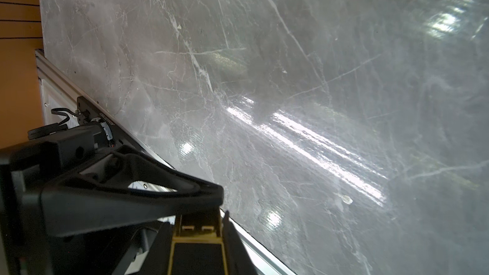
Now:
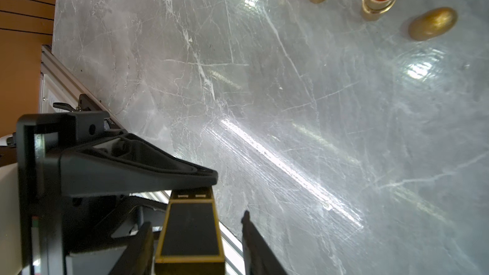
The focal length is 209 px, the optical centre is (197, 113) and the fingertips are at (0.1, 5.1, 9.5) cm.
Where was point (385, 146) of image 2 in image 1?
[415, 129]
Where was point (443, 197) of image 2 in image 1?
out of view
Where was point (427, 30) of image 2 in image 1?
out of view
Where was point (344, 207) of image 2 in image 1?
[367, 201]
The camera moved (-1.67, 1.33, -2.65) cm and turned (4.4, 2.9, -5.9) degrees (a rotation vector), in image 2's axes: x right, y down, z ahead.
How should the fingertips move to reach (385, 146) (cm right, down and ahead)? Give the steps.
Match in image 1: (415, 129)
Lens distortion: small, but non-square pixels can throw off triangulation
Depth by eye: about 19.3 cm
Right of the camera: about 17.4 cm
Down from the camera: about 2.8 cm
From the fingertips = (right, down, depth) - fingertips = (17.4, 2.8, 19.3) - (0.1, 5.1, 9.5) = (17.3, -2.3, 9.8) cm
Is that point where the fingertips would close? no
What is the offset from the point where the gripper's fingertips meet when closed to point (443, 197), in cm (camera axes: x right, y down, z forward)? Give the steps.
Match in image 1: out of view, so can't triangulate
Depth by eye: about 17.7 cm
Right of the camera: about 20.9 cm
Down from the camera: about 6.6 cm
From the fingertips = (right, down, depth) - fingertips = (20.9, 6.6, 17.7) - (0.1, 5.1, 9.5) = (20.8, 1.5, 8.2) cm
Is that point where the fingertips would close? no
